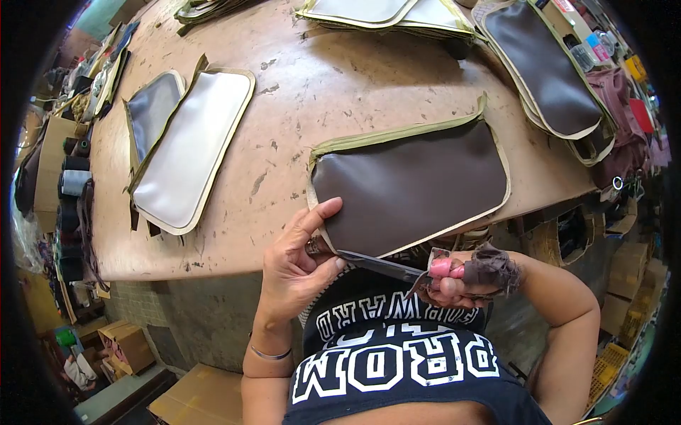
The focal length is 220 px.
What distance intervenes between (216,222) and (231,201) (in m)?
0.033

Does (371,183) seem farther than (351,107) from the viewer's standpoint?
No

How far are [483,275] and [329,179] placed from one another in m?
0.155

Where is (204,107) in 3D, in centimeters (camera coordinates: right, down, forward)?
(-18.3, -14.0, 21.4)

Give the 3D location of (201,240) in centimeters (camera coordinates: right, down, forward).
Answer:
(-18.0, 3.2, 22.9)

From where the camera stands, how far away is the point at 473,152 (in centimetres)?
20.1

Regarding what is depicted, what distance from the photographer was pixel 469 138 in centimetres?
20.1

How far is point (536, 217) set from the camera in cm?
70.8

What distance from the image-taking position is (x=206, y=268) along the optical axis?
0.228 meters

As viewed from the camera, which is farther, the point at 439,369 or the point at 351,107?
the point at 351,107

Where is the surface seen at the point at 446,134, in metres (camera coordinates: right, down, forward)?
(0.107, -0.086, 0.201)

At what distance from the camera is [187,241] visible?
23.0 cm

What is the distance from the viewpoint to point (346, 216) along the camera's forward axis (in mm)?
189

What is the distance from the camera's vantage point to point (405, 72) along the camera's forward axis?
21.3 centimetres

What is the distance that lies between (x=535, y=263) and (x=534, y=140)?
17.3 centimetres

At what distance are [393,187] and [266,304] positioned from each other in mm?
159

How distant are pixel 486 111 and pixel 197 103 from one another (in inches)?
14.81

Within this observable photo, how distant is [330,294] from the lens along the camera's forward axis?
13.00 inches

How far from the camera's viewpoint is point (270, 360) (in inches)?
8.69

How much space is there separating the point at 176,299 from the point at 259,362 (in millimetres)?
1330
